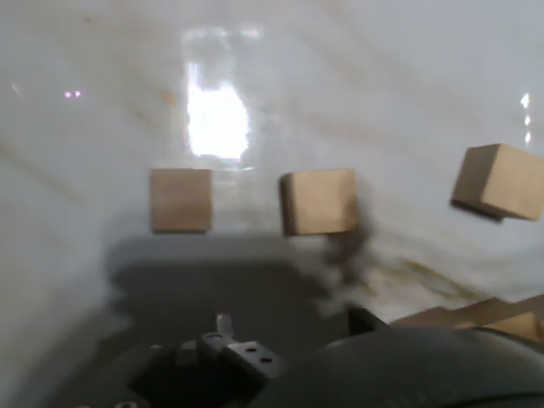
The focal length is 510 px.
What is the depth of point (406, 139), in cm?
27.2
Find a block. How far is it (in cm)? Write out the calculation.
Position in the image: (180, 194)
Edge pixels: (181, 169), (181, 231)
Apparent span = 231 − 169 = 62 px
Actual span ≈ 2.9 cm
Depth = focal length × actual span ÷ apparent span = 510 × 2.9 ÷ 62 = 23.9 cm
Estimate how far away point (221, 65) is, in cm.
26.8
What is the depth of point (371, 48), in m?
0.270
